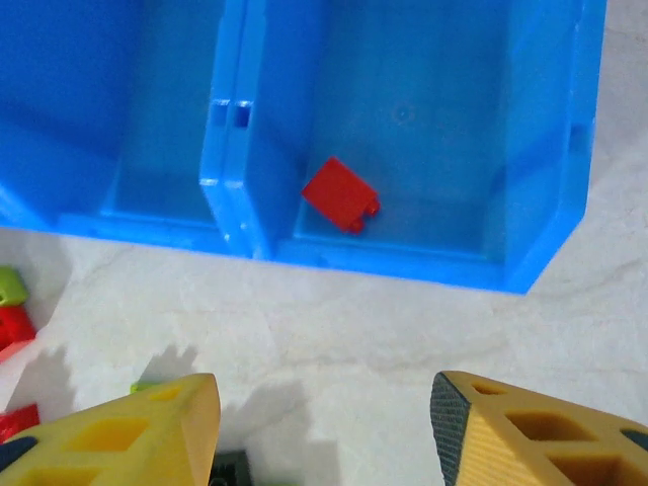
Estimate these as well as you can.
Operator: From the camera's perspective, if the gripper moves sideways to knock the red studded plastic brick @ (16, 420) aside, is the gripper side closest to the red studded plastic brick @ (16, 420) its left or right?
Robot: left
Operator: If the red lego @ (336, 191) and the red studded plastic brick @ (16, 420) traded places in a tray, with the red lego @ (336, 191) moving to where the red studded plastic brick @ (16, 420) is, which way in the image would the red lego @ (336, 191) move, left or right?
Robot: left
